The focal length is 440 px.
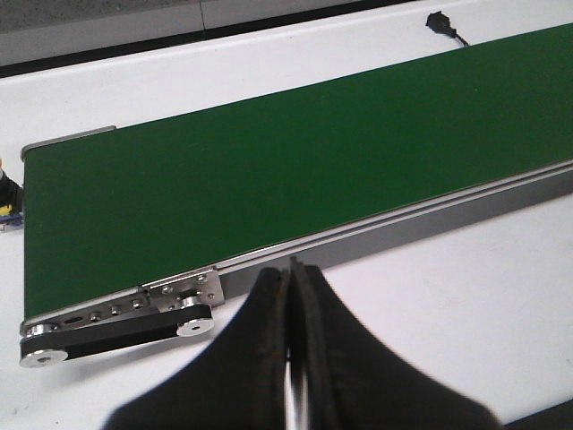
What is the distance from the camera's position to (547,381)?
0.330m

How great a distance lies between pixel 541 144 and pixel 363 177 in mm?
152

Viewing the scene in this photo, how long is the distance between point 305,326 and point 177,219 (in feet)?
0.845

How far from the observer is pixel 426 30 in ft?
1.832

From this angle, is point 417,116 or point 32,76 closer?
point 417,116

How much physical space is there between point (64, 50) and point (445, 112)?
430mm

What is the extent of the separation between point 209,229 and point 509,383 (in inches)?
9.90

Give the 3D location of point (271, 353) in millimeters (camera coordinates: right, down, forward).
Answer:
(-3, 27, 76)

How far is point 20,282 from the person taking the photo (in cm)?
37.8

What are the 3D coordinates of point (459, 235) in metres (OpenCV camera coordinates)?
(0.156, 0.036, 0.399)

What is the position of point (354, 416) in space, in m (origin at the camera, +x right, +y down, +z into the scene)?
(0.009, 0.029, 0.058)

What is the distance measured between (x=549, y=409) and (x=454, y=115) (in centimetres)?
24.0

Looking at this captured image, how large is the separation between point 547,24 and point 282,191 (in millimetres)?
456

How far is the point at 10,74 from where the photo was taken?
1.695 ft

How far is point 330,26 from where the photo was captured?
1.853ft

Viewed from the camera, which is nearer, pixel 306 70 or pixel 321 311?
pixel 321 311

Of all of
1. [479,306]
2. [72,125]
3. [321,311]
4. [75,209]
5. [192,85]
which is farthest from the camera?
[192,85]

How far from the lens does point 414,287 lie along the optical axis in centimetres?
37.2

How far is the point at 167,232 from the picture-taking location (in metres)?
0.326

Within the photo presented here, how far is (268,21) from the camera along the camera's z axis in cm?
56.4

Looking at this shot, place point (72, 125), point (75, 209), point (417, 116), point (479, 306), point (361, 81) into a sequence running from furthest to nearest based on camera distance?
point (72, 125), point (361, 81), point (417, 116), point (479, 306), point (75, 209)

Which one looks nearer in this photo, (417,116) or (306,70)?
(417,116)

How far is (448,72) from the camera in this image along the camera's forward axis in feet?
1.367
